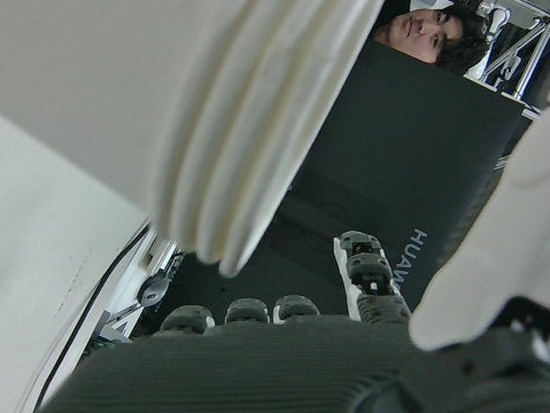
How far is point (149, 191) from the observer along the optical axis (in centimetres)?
9.9

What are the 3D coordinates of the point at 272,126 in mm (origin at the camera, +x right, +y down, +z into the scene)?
(0, -13, 86)

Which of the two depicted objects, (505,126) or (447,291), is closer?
(447,291)

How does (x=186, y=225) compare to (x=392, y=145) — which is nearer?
(x=186, y=225)

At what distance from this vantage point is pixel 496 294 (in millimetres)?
83

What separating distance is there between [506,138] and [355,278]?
1.986ft

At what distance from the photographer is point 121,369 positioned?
0.088 meters

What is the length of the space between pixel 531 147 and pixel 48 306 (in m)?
0.372

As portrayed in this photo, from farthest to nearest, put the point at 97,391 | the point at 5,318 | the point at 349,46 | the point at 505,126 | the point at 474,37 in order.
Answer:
the point at 474,37, the point at 505,126, the point at 5,318, the point at 349,46, the point at 97,391

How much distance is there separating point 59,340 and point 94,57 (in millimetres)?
407

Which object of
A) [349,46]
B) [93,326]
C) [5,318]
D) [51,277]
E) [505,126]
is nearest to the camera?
[349,46]

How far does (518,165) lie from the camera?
0.087 metres

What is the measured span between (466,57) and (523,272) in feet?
4.857

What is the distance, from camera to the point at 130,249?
52.0 cm

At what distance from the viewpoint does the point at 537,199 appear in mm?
83

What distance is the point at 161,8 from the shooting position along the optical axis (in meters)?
0.087

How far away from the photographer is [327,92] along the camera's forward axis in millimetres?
103

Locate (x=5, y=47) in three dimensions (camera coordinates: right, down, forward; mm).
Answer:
(-51, -30, 99)

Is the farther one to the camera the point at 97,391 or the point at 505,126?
the point at 505,126

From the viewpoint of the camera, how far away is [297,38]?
0.083 m

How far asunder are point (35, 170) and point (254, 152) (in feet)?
0.719

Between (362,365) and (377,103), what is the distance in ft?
2.205

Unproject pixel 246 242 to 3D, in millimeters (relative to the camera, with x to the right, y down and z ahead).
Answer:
(-6, 7, 102)
